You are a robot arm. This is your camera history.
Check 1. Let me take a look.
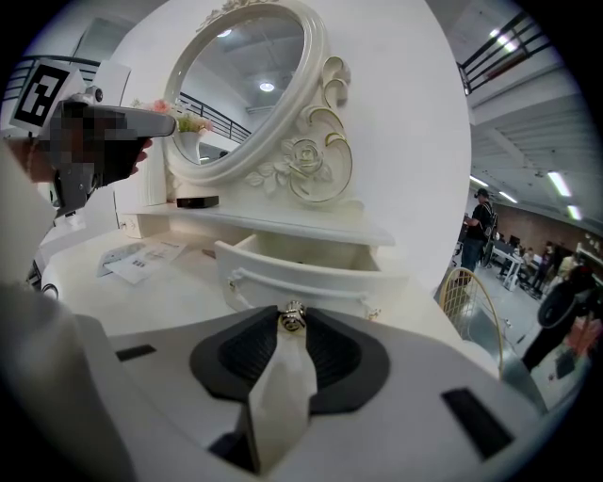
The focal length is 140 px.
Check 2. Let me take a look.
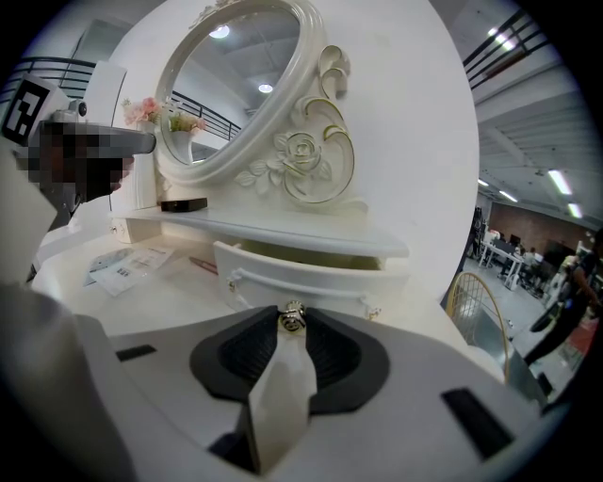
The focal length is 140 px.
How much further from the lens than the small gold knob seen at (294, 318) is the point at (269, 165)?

~132 millimeters

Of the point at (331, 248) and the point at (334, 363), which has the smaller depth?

the point at (334, 363)

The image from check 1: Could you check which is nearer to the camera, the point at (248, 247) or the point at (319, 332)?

the point at (319, 332)

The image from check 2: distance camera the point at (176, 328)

~58 millimeters

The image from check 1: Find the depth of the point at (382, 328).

~67 millimeters

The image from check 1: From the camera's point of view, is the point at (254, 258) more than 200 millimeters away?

no

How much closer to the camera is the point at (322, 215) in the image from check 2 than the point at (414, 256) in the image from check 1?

36 millimeters

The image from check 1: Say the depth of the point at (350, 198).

~244 millimeters

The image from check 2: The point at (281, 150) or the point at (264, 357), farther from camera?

the point at (281, 150)

